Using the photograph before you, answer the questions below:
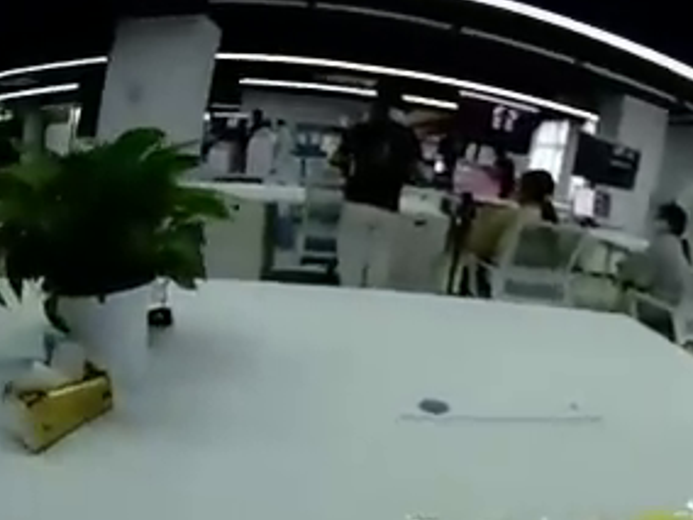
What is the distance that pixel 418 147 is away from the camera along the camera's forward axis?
306.4cm

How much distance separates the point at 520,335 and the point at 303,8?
17.164ft

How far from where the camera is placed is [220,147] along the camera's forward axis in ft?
18.265

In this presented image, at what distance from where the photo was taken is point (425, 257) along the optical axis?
3.358m

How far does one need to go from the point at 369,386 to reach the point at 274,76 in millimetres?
6085

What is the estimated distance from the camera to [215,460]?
19.68 inches

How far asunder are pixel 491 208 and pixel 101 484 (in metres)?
2.951

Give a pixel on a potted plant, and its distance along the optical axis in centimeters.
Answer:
(98,235), 57.2 centimeters

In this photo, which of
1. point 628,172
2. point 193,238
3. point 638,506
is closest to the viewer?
point 638,506

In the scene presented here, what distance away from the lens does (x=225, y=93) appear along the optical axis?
6151 mm

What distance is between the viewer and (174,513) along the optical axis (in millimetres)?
410

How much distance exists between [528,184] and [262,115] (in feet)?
13.666

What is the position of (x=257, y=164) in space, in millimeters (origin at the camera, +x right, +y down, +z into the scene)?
(-1027, -1066, 5674)

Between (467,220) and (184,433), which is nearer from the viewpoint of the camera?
(184,433)

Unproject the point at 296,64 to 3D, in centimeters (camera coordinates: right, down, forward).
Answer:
(-76.0, -240.6, 612.9)

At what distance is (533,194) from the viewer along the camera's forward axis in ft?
8.776

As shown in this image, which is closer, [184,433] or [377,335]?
[184,433]

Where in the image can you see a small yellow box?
(57, 406)

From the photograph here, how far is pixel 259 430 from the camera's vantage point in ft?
1.846
